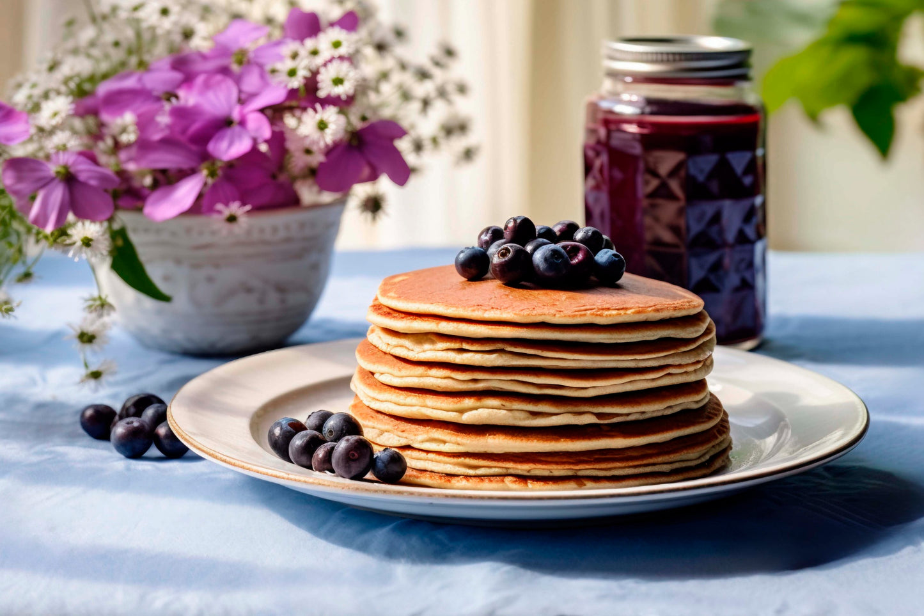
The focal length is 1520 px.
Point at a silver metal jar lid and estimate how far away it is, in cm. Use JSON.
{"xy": [677, 57], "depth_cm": 71.3}
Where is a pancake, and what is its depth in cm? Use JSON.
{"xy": [531, 437], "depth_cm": 55.1}
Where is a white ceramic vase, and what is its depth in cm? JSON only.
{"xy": [226, 277], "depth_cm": 73.2}
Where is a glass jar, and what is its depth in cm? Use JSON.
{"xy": [684, 172], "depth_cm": 72.5}
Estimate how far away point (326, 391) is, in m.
0.670
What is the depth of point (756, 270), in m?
0.753
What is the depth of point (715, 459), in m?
0.578
